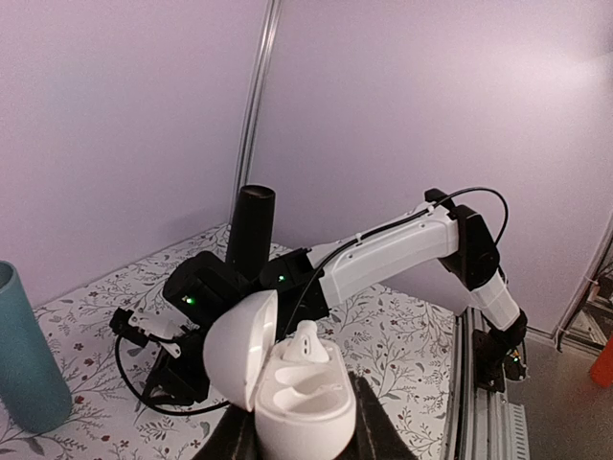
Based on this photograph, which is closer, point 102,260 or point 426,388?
point 426,388

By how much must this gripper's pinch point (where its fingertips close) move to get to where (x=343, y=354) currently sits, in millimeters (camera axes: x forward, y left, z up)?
(467, -72, -181)

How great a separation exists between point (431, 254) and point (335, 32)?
65.3 cm

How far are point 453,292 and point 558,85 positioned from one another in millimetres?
584

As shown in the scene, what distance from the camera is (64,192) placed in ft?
1.52

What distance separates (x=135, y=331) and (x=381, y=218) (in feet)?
2.12

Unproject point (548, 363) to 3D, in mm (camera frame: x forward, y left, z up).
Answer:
(588, -592, -334)

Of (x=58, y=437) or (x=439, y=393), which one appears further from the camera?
(x=439, y=393)

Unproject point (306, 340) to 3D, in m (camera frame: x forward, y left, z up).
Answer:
(0.091, -0.001, -0.033)

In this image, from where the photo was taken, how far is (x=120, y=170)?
1.862 ft

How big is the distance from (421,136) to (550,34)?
42.2cm

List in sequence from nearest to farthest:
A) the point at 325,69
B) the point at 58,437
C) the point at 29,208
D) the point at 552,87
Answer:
the point at 58,437 → the point at 29,208 → the point at 552,87 → the point at 325,69

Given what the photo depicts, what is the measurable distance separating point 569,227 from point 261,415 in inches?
33.63

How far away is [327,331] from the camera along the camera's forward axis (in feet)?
2.01

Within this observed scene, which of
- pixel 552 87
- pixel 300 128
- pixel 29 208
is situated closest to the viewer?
pixel 29 208

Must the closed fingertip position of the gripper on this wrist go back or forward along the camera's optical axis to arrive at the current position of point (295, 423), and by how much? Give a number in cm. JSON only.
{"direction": "back", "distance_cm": 3.5}

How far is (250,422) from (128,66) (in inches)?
24.50

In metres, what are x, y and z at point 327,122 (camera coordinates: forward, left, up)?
(0.822, -0.061, 0.269)

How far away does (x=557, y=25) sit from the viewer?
1.620 feet

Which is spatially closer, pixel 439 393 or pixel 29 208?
pixel 29 208

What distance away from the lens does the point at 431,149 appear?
28.50 inches

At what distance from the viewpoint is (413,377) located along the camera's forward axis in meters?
0.53

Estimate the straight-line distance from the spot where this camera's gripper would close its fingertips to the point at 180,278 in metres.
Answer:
0.27

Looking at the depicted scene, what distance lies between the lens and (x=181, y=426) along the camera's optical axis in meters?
0.35

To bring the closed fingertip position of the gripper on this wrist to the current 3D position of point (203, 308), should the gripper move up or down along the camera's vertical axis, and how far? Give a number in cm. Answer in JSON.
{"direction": "down", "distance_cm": 3.5}

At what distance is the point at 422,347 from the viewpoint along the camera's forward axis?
0.61m

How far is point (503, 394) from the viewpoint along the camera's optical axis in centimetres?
49.3
